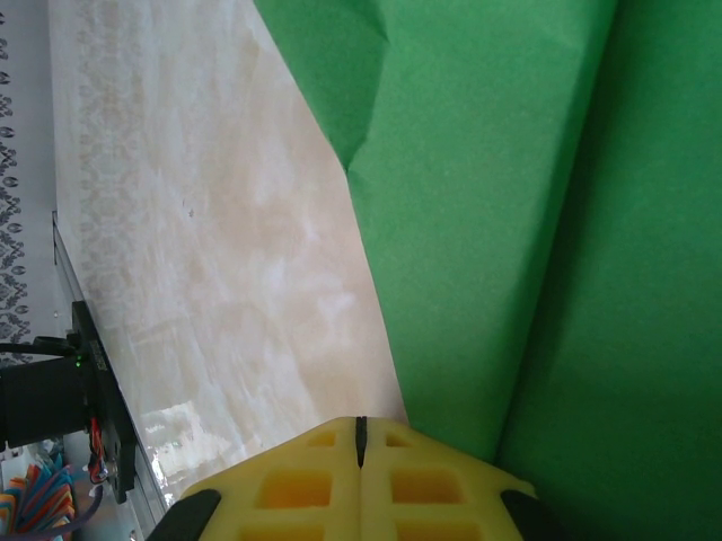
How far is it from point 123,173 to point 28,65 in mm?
370

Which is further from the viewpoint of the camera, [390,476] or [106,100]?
[106,100]

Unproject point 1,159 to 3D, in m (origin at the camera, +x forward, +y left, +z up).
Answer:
(0.515, 0.422, 0.136)

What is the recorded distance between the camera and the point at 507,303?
6.4 centimetres

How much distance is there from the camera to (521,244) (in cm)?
6.1

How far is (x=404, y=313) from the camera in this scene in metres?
0.078

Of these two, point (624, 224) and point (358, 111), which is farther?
point (358, 111)

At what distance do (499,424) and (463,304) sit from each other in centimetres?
2.0

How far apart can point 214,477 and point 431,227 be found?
51 millimetres

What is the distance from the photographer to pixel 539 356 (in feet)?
0.211

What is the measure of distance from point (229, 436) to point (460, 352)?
12.7 cm

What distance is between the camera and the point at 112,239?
0.303 m

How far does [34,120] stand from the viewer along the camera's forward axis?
51.6 centimetres

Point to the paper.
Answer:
(485,225)

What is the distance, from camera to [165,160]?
19.9 centimetres

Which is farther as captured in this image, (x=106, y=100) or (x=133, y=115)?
(x=106, y=100)

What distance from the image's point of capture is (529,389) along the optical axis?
0.217 ft

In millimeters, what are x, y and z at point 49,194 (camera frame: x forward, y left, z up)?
(558, 397, 103)
